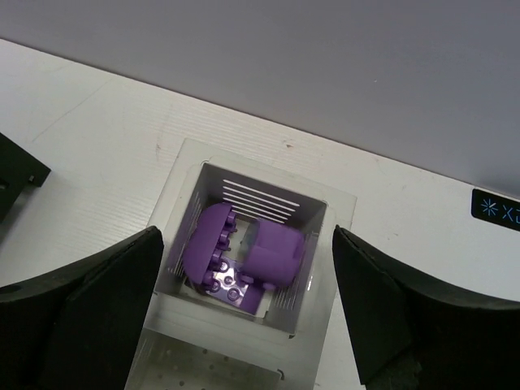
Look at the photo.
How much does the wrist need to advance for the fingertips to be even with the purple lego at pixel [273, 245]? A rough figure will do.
3 cm

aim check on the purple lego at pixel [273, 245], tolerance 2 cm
no

